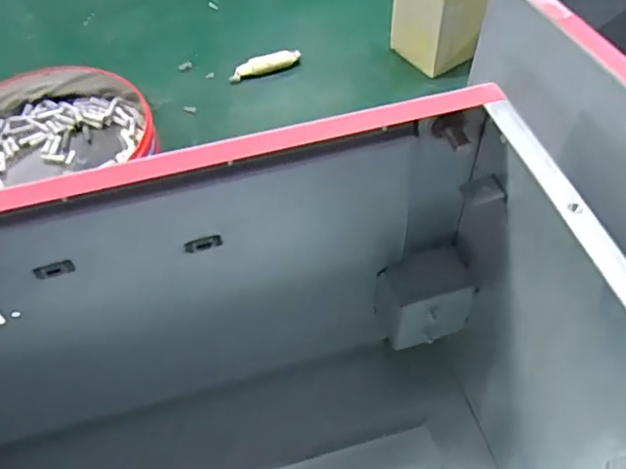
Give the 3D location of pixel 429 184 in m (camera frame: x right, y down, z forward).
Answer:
(0.084, -0.036, 0.435)

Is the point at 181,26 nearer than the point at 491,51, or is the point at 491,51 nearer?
the point at 491,51

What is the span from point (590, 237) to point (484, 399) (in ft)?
0.888

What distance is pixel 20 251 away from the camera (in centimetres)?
35.8

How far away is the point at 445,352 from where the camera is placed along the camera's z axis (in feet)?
1.887

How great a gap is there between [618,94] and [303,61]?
23.52 inches

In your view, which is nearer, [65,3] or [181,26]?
[181,26]

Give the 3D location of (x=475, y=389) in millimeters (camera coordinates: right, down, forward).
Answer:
(146, 140, 541)

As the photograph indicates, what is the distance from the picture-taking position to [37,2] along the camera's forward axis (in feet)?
3.335

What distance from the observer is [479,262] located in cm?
46.9

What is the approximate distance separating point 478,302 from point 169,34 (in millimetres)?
665

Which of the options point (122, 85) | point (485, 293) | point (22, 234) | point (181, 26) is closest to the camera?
point (22, 234)

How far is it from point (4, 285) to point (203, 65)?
57.4cm

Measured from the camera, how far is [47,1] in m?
1.024

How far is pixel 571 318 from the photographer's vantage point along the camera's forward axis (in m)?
0.353

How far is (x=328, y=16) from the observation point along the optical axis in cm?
95.7

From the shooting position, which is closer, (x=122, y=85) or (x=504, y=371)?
(x=504, y=371)

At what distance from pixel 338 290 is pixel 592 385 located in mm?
224

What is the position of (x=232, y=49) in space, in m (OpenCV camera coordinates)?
(-0.122, -0.283, 0.912)

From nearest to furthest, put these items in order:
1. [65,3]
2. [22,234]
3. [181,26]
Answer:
[22,234], [181,26], [65,3]

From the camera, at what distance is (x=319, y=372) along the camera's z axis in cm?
60.5

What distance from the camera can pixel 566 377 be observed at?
380mm

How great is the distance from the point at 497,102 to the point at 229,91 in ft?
1.855
